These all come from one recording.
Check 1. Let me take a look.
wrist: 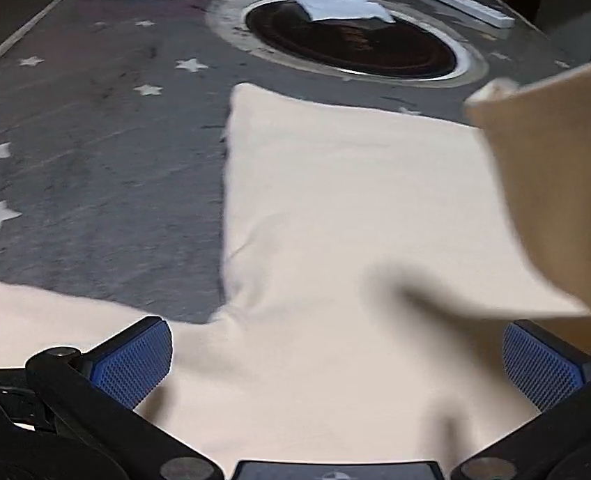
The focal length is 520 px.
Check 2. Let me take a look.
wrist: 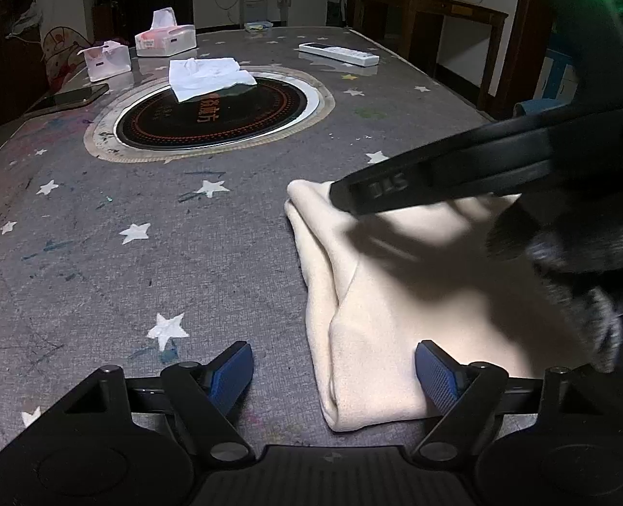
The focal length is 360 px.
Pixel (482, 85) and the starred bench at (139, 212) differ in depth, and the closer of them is the starred bench at (139, 212).
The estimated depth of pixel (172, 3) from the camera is 346.3 cm.
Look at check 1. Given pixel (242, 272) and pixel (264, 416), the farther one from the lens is pixel (242, 272).
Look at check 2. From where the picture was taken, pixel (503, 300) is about 16.8 cm away.
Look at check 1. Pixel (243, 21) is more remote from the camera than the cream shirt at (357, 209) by 24.0 cm.
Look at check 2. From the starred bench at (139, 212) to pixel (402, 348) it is 20.8 cm.
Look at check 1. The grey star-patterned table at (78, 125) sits 31.5 cm from the camera.
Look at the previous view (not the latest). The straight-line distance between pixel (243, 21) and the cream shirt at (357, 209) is 33.5 cm.
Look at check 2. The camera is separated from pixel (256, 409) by 14.7 cm.
